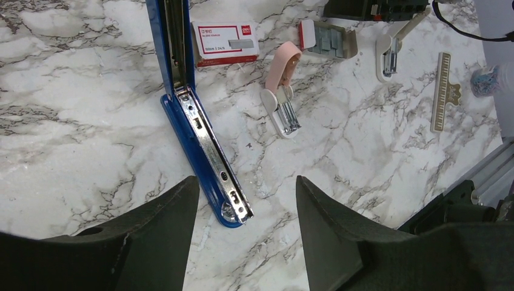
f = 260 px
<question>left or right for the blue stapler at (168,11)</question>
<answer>left</answer>
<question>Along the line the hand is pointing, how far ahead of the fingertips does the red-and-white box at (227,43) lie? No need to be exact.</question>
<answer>17 centimeters</answer>
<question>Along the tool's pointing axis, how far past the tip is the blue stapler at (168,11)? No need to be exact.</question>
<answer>10 centimeters</answer>
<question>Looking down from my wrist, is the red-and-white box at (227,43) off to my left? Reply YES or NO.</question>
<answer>YES</answer>
